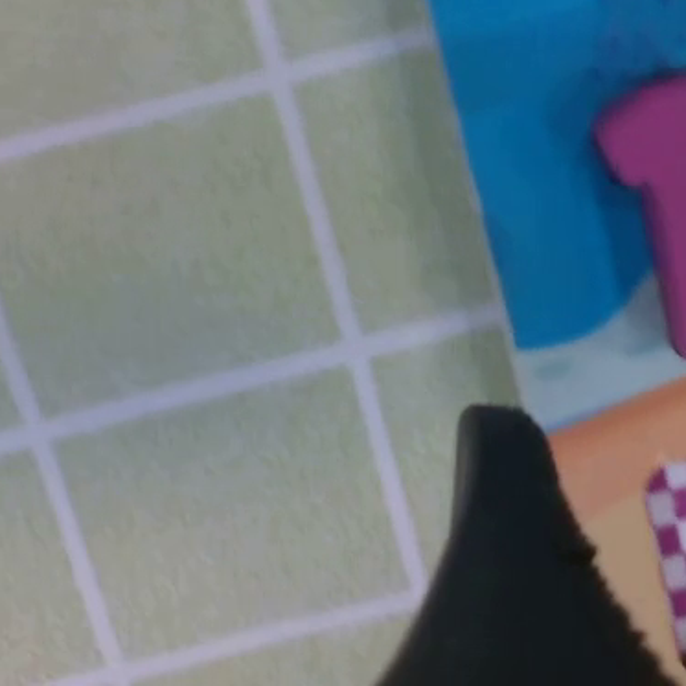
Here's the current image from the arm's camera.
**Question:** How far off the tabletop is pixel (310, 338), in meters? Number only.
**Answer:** 0.000

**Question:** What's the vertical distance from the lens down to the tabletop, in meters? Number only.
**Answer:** 0.155

